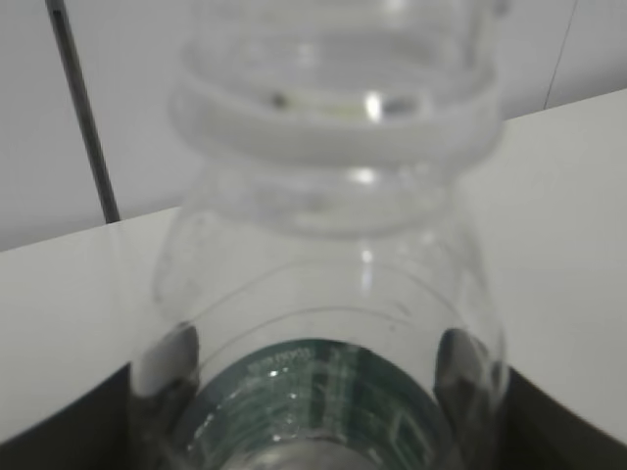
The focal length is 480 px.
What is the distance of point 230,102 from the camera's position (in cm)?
32.9

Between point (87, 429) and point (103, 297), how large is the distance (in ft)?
0.68

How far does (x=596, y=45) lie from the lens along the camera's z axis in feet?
1.51

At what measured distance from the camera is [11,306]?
0.847 feet

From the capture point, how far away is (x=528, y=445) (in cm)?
7.5

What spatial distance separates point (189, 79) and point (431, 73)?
0.20 metres

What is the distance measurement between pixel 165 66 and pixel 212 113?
0.04 m

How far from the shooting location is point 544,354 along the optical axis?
23.2 cm

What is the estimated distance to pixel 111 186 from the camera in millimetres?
320

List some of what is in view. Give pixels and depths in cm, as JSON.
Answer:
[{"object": "bottle", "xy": [333, 246], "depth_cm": 29.8}]

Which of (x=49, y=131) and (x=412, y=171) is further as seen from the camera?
(x=412, y=171)

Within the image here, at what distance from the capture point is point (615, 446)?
72 mm

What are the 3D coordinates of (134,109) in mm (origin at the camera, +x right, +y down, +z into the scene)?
(-111, -68, 301)

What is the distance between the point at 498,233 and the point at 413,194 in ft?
0.21

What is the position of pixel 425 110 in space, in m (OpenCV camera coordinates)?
(0.092, -0.090, 0.399)

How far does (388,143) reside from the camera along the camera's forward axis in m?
0.38

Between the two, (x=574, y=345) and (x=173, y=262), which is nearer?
(x=574, y=345)
